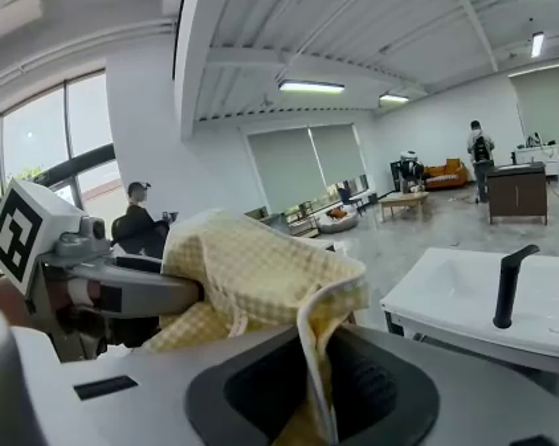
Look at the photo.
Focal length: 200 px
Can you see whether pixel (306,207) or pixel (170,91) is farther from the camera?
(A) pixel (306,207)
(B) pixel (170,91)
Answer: (A)
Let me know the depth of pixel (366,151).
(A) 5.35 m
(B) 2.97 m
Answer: (A)
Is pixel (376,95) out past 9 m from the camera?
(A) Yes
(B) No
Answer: (B)
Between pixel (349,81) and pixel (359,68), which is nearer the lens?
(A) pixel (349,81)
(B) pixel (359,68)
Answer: (B)
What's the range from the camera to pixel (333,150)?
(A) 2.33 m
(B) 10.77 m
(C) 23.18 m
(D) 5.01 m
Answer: (D)
